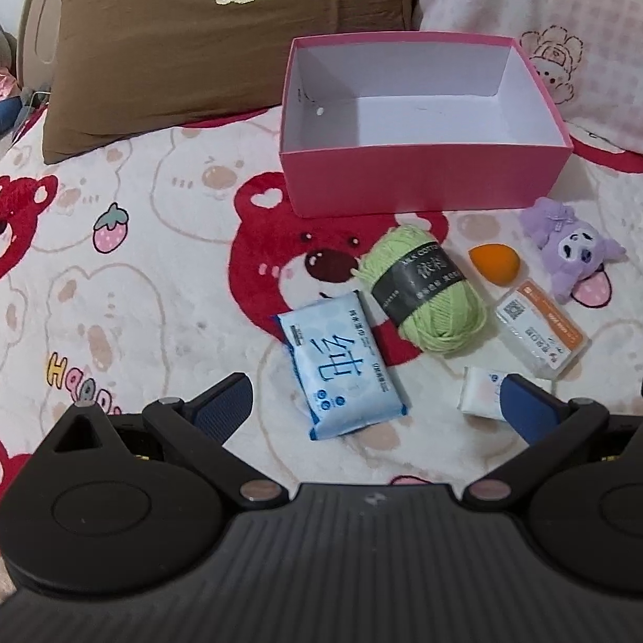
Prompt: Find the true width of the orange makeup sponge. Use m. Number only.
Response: 0.047

